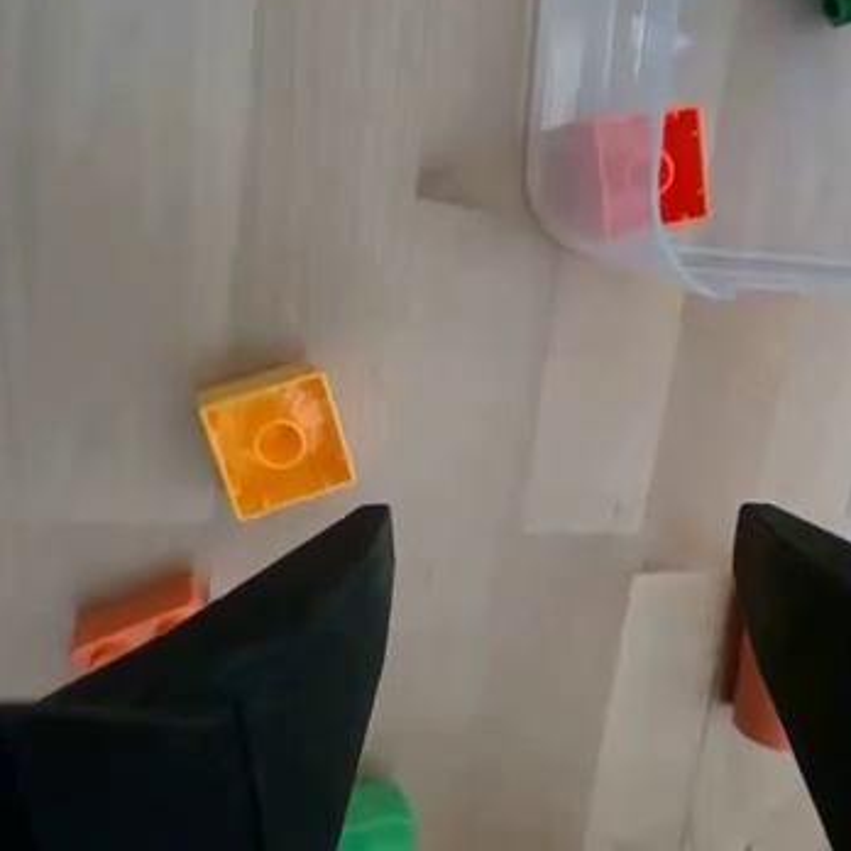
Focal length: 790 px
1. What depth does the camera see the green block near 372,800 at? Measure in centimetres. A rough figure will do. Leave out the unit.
25
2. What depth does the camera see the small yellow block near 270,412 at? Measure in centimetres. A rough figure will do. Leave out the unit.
20
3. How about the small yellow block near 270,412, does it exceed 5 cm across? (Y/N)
N.
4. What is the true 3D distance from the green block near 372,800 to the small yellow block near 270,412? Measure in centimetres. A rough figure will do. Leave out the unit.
13
